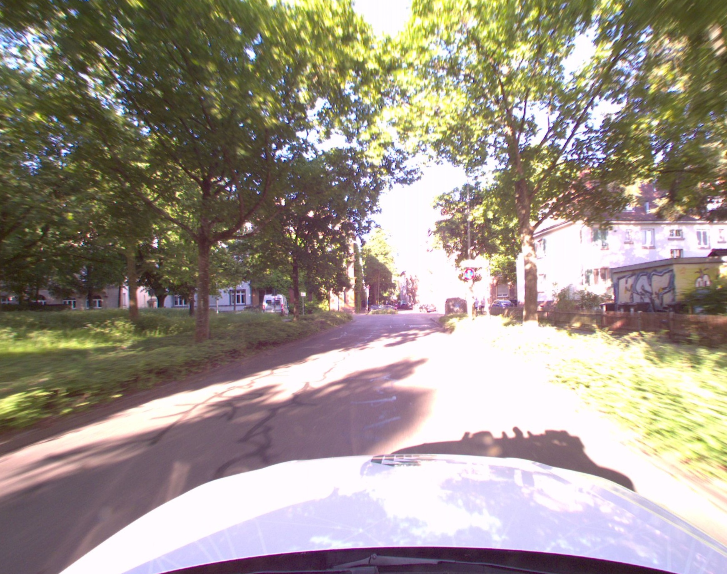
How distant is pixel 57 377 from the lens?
6.40 metres

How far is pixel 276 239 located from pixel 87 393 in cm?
1384

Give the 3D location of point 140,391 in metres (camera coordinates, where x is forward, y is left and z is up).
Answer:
(7.72, 4.03, -1.90)

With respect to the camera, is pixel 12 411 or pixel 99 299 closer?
pixel 12 411

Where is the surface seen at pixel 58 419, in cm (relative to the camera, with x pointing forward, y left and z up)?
(584, 411, -179)

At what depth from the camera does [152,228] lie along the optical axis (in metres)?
13.5

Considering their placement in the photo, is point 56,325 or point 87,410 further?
point 56,325

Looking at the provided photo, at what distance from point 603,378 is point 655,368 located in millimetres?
698

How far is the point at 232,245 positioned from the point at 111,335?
10.4 m

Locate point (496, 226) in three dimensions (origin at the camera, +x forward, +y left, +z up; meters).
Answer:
(22.17, -7.52, 3.33)

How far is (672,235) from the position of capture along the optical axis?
90.6ft

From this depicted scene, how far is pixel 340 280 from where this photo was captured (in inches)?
1290

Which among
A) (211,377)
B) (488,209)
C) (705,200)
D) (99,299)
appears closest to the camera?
(211,377)

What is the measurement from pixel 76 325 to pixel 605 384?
20.2 meters

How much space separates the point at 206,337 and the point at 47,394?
23.5ft

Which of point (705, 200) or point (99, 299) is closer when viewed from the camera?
point (705, 200)

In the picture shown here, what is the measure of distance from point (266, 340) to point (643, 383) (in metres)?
11.9

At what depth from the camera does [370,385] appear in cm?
756

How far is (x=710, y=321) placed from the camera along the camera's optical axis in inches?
372

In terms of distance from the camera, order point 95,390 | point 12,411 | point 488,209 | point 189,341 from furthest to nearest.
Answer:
point 488,209
point 189,341
point 95,390
point 12,411

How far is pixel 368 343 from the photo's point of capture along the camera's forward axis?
15.9 meters

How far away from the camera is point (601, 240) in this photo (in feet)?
89.7

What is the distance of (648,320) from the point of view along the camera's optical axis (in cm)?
1210
